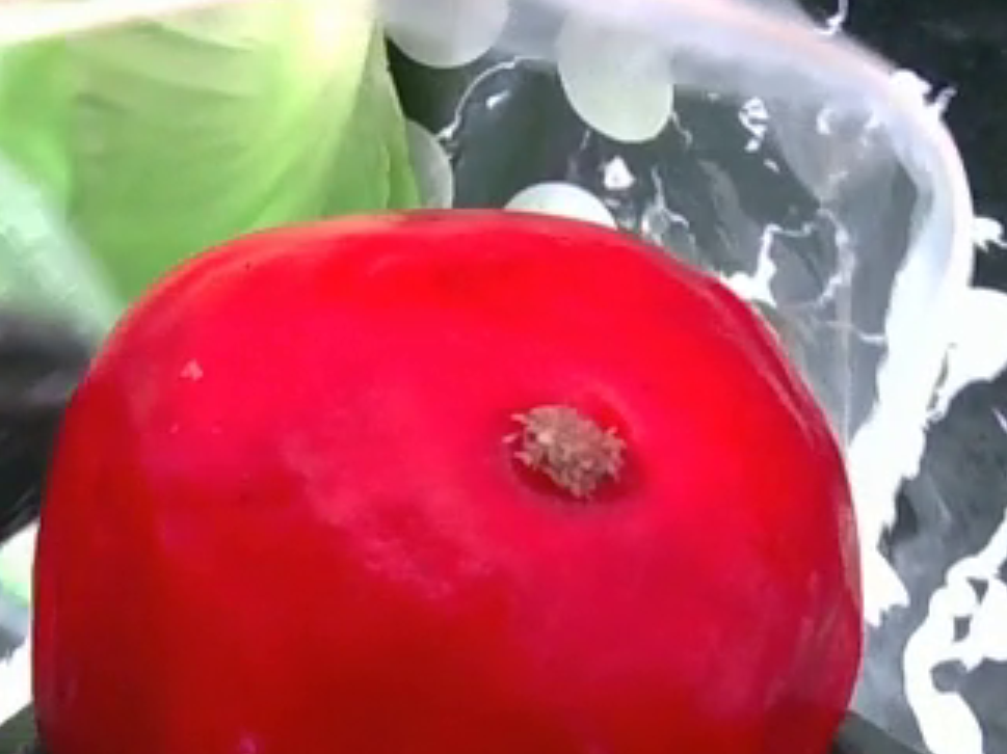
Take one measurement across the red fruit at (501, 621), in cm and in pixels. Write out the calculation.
Physical size ≈ 6.8 cm
Endpoints: (35, 621), (858, 621)
Size in the image = 858 - 35 = 823 px
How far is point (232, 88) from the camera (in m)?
0.187
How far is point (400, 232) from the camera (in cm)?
10.1
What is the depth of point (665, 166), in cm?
25.0
